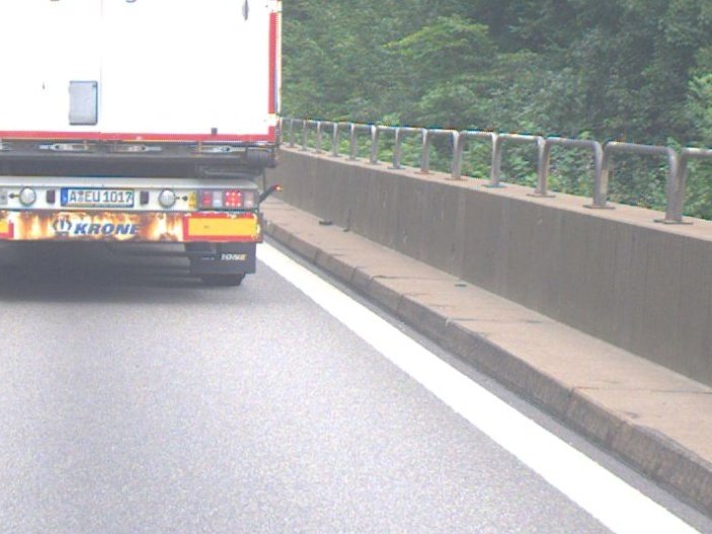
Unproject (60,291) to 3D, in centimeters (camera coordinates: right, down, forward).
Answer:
(-219, 18, 2566)

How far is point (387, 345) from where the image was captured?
821 inches

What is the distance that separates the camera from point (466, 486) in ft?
44.6

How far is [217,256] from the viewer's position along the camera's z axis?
25678mm

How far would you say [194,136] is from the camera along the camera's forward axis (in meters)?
23.8

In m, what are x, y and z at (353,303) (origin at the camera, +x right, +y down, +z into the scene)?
(-0.01, 0.26, 25.01)

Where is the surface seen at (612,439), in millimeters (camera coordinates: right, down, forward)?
(1144, 765, 15695)

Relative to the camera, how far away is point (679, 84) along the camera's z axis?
1893 inches

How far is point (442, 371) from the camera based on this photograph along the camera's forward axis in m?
19.2

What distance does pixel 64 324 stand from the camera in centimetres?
2212

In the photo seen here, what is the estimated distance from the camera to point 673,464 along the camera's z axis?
45.6ft

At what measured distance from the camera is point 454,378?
1863 centimetres
